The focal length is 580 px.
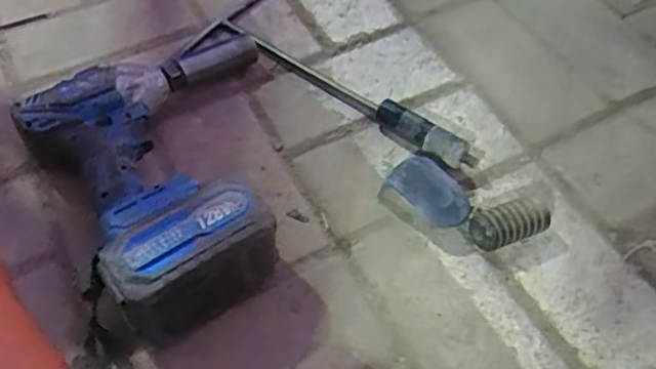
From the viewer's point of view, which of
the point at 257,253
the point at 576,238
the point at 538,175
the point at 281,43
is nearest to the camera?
the point at 257,253

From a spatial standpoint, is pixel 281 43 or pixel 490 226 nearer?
pixel 490 226

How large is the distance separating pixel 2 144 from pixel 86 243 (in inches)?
6.21

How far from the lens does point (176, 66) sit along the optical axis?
535mm

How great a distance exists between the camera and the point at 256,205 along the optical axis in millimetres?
405

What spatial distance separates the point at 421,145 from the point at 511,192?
0.285ft

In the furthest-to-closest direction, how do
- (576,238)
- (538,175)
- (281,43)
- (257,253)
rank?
(281,43) > (538,175) > (576,238) > (257,253)

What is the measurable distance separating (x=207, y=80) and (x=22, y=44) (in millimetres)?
216

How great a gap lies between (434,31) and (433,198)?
0.24 m

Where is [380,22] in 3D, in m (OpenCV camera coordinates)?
(0.060, -0.185, 0.664)

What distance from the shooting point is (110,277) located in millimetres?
377

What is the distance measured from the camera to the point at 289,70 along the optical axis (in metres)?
0.60

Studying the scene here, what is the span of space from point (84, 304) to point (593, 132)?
46.4 centimetres

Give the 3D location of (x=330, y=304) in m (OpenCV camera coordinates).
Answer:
(0.002, 0.091, 0.443)

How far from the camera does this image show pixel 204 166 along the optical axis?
52.2 cm

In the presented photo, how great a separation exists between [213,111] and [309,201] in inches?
5.51

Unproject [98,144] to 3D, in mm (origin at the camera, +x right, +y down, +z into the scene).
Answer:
(-184, -32, 469)

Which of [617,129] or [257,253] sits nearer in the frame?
[257,253]

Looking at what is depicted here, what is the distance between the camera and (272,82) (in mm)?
578

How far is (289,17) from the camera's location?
656 millimetres

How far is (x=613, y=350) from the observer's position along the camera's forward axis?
1.381 ft

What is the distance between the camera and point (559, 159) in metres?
0.53
